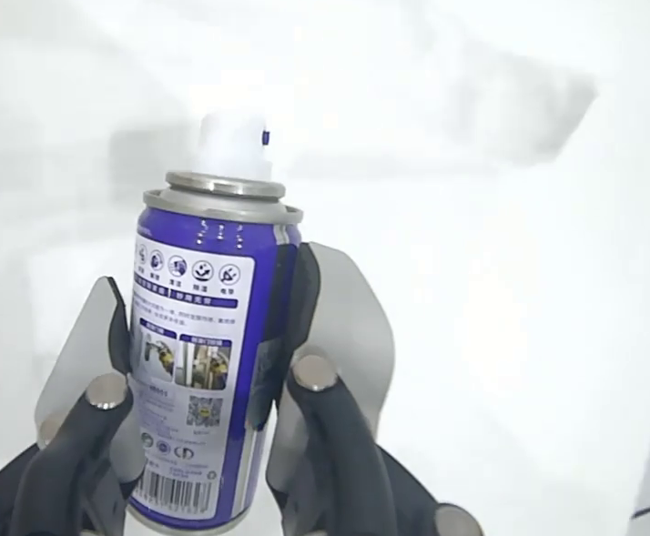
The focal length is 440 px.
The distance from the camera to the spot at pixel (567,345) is 0.227m.
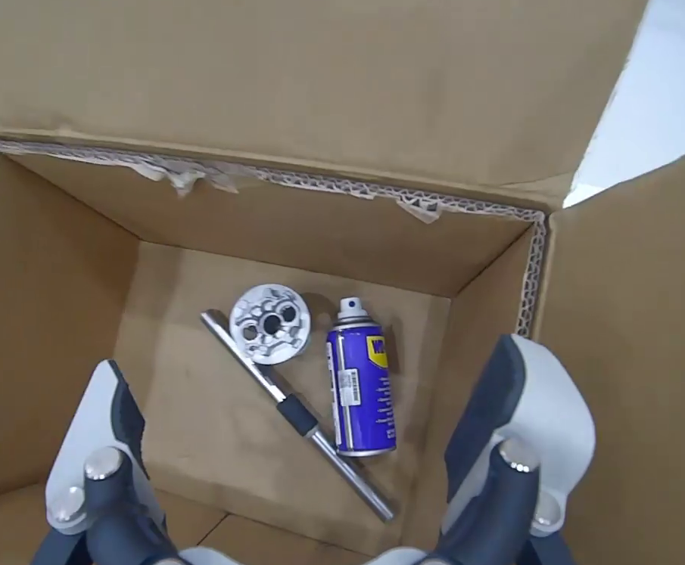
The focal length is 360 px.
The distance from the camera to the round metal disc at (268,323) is 0.258m.
